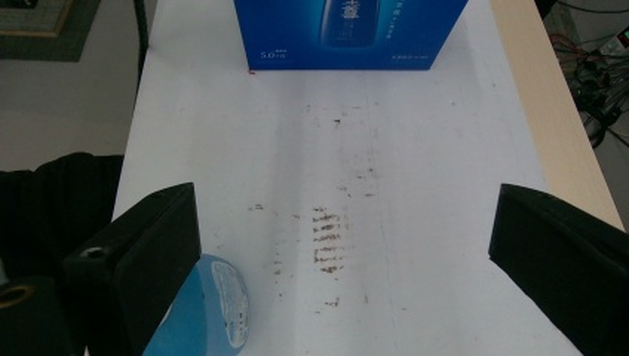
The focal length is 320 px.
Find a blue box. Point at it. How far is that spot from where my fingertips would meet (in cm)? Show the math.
Where the fingertips would meet: pixel (339, 196), depth ≈ 11.2 cm
Blue box: pixel (349, 34), depth ≈ 37.7 cm
Ahead = object depth - fingertip depth = 37.7 - 11.2 = 26.5 cm
Right of the fingertips ≈ 3.3 cm
Down from the fingertips ≈ -17.4 cm
Straight-line distance = sqrt(ahead^2 + right^2 + down^2) = sqrt(26.5^2 + 3.3^2 + (-17.4)^2) = 31.9 cm
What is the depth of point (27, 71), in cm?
121.3
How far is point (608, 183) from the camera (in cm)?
112.7
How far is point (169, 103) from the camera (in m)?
0.412
